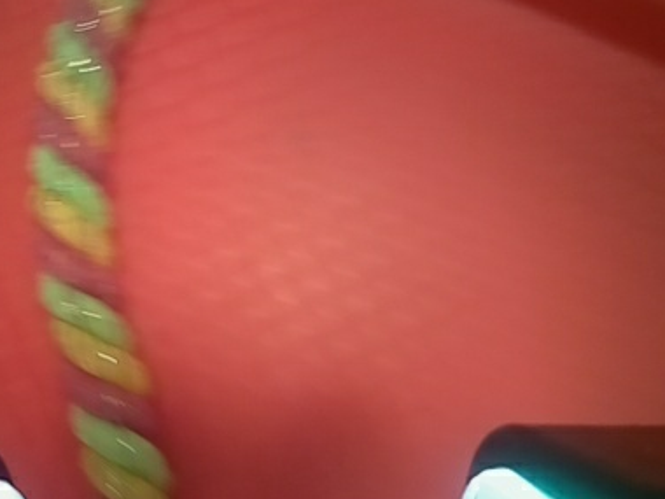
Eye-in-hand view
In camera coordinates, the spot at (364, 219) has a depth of 15.7 cm.
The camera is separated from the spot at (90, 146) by 14.6 cm.
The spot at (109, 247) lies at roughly 14.3 cm from the camera.
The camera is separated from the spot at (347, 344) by 15.2 cm.
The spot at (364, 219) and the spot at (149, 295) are 6.0 cm apart.
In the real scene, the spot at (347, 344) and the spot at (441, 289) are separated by 2.9 cm, point to point.
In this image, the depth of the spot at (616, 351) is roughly 16.4 cm.
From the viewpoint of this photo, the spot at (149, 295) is 14.5 cm away.
